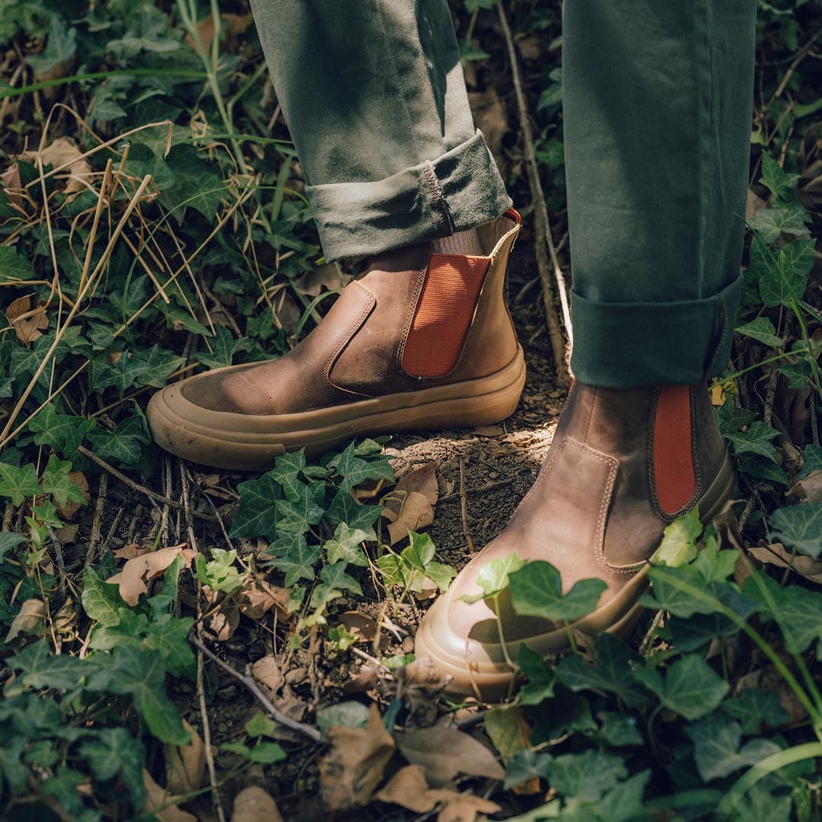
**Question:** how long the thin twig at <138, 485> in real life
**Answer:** About 12.2cm.

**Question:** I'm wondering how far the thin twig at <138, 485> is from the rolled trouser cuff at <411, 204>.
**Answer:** About 30.8cm.

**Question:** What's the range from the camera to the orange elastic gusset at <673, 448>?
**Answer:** About 86.7cm.

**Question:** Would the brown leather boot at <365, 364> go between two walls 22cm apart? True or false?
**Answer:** True.

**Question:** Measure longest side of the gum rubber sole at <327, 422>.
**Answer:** About 29.3cm.

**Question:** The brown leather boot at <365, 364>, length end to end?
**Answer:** About 29.2cm.

